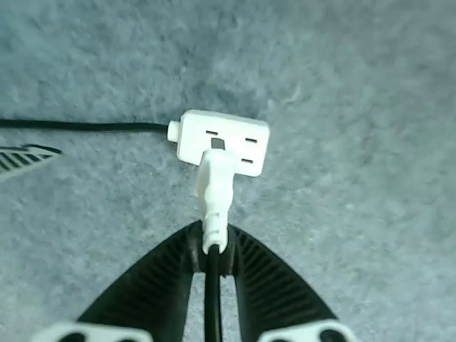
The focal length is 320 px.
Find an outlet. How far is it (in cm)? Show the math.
Location: (246, 139)
Edge pixels: (167, 130), (266, 150)
Span in the image = √((266 - 167)² + (150 - 130)²) = 101 px
Real span ≈ 5.7 cm
Distance = focal length · real span / span in the image = 320 · 5.7 / 101 = 18.1 cm
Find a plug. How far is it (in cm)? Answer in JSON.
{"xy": [215, 179], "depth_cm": 11.5}
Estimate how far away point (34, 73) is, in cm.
18.1
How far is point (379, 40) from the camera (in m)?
0.180
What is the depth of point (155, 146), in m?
0.196
